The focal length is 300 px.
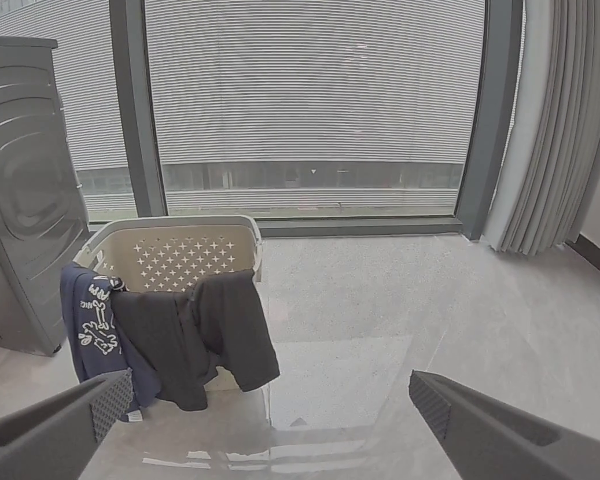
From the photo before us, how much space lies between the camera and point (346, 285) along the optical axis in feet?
3.473

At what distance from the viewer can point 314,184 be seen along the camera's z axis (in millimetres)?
1331

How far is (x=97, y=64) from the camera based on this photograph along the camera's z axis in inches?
36.20

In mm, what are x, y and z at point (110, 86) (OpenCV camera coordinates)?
(-751, -618, 973)

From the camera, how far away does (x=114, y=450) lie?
1.614 feet

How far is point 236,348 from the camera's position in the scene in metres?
0.507

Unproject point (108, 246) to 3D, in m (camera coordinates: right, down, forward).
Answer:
(-0.454, 0.020, 0.632)

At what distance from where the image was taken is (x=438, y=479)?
50.1 centimetres

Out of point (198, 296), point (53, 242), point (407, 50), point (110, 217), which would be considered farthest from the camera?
point (110, 217)

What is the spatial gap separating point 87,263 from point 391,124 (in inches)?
48.10

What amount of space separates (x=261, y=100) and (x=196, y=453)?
1.171 m

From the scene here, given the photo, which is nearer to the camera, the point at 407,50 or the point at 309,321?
the point at 309,321

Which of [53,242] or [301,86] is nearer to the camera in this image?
[53,242]

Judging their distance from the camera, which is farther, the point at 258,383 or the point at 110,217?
the point at 110,217

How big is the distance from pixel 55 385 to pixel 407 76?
1618 millimetres

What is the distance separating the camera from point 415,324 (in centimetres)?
90.3

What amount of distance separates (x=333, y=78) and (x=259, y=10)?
39.1 cm

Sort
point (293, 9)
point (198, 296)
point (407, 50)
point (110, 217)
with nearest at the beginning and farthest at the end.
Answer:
point (198, 296), point (293, 9), point (407, 50), point (110, 217)

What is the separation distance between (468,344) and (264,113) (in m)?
1.094

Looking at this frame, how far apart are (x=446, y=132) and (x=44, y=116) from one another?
1529 mm

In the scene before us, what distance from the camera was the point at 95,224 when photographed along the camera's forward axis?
1266mm

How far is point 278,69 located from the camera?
1.070 metres

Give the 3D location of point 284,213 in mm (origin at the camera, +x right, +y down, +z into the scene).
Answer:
(-68, -124, 1385)
